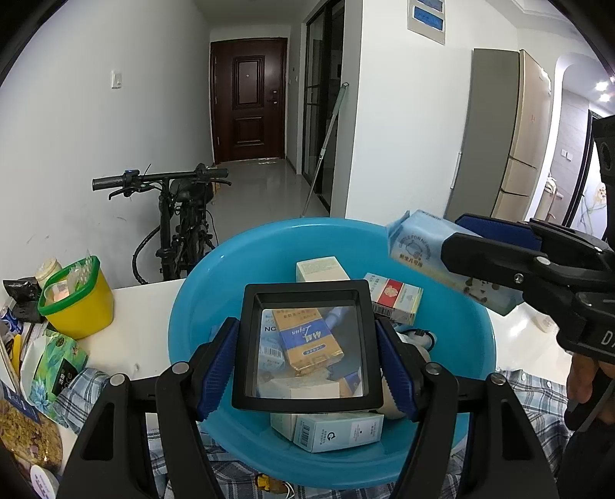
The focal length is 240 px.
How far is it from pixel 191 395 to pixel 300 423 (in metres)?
0.126

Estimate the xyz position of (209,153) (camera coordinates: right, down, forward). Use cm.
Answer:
(-148.8, -163.4, 313.7)

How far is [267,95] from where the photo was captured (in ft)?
9.858

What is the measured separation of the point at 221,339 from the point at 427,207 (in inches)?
75.44

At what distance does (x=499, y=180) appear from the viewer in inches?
44.07

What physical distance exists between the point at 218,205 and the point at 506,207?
2583mm

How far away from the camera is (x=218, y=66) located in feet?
8.256

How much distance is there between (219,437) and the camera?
0.117 meters

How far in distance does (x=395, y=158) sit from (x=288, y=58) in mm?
2857

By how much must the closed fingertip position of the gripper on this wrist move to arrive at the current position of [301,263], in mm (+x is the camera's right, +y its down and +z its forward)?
(-7, -29, 200)

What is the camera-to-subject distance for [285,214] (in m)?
2.188

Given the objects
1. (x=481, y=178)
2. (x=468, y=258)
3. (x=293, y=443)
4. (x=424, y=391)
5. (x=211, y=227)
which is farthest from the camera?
(x=211, y=227)

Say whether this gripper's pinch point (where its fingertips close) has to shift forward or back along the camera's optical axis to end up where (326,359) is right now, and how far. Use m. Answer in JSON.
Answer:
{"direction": "back", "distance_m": 0.021}

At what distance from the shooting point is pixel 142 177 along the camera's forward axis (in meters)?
0.536

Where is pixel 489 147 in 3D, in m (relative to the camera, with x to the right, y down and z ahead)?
(1.257, -0.774, 1.121)

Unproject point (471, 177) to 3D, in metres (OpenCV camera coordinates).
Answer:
(1.221, -0.612, 1.362)

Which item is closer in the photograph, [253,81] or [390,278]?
[390,278]

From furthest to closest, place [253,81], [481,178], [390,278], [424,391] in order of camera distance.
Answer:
[253,81] > [481,178] > [390,278] > [424,391]

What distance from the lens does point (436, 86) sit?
3.513ft

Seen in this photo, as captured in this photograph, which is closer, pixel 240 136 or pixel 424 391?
pixel 424 391

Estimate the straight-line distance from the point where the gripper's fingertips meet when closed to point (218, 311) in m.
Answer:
0.168

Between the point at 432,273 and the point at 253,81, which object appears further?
the point at 253,81

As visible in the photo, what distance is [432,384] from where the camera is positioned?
0.066 m

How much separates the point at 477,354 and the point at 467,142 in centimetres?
180.8

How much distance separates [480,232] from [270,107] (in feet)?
12.827

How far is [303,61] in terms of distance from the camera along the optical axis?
214.3 centimetres

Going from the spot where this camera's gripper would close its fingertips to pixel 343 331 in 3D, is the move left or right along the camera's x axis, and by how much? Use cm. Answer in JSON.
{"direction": "right", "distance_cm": 1.9}
